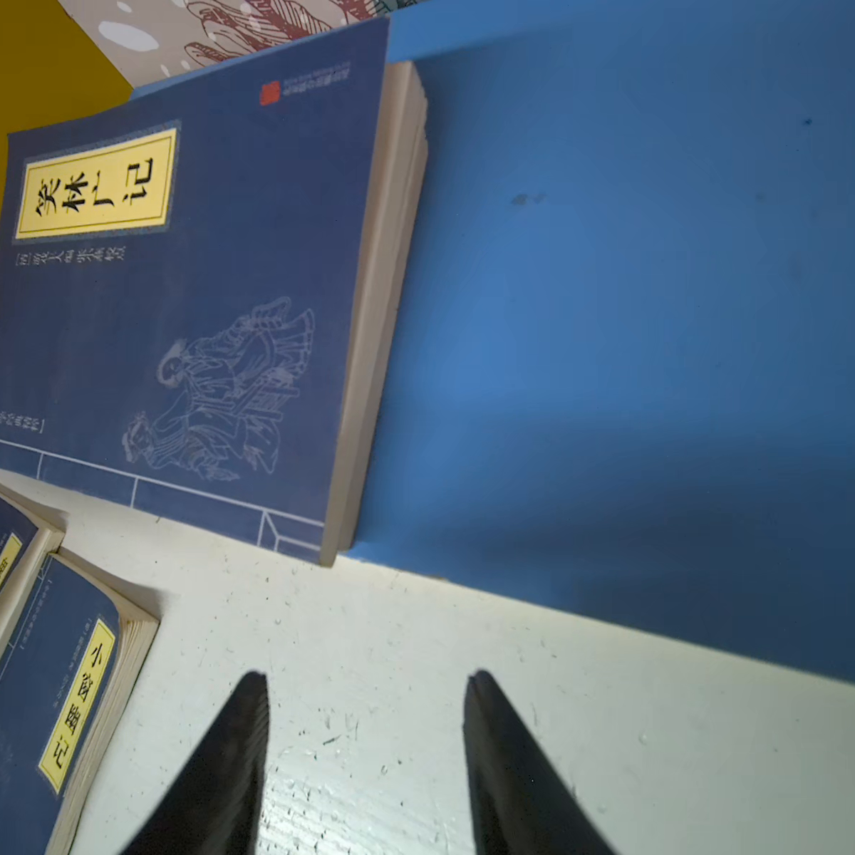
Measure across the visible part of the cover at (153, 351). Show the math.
Actual size ≈ 13.0 cm
Edges: (130, 505), (197, 74)
Apparent size = √((197 − 130)² + (505 − 74)²) = 436 px
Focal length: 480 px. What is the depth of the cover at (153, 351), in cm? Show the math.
Depth = focal length × actual size / apparent size = 480 × 13.0 / 436 = 14.3 cm
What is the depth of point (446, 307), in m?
0.145
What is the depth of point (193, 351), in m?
0.144
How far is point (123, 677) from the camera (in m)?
0.307
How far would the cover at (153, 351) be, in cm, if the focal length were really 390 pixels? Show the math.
Depth = focal length × actual size / apparent size = 390 × 13.0 / 436 = 11.6 cm
